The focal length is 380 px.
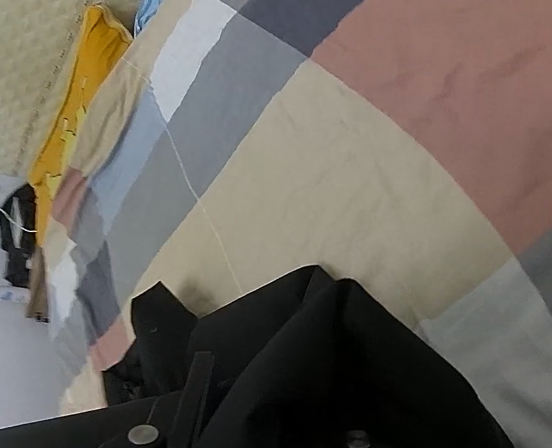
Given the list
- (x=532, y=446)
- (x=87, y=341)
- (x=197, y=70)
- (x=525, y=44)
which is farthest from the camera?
(x=87, y=341)

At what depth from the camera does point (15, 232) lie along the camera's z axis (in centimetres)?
125.4

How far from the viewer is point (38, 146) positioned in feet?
3.329

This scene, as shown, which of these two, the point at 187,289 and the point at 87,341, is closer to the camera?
the point at 187,289

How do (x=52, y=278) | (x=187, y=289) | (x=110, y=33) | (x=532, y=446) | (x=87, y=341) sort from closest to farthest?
(x=532, y=446)
(x=187, y=289)
(x=87, y=341)
(x=110, y=33)
(x=52, y=278)

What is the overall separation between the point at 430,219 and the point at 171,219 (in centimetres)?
32.0

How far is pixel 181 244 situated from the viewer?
42.2 cm

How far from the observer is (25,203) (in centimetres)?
122.4

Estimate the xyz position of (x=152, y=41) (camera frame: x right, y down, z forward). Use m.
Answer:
(-0.210, -0.328, 0.594)

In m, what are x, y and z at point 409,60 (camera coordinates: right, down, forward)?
(0.093, -0.115, 0.237)

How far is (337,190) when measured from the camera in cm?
27.0

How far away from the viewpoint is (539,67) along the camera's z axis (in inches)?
6.60

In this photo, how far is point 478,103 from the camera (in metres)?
0.196

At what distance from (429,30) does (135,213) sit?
45.6 centimetres

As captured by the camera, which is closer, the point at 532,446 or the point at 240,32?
the point at 532,446

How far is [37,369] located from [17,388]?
0.120 m

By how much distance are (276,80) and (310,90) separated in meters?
0.051

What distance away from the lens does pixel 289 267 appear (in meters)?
0.293

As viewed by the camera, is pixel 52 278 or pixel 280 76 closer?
pixel 280 76

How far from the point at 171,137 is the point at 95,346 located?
0.403 meters

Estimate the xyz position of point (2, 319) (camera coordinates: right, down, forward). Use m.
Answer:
(-1.090, 0.354, 1.198)

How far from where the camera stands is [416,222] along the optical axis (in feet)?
0.723

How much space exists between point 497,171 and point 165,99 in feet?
1.512
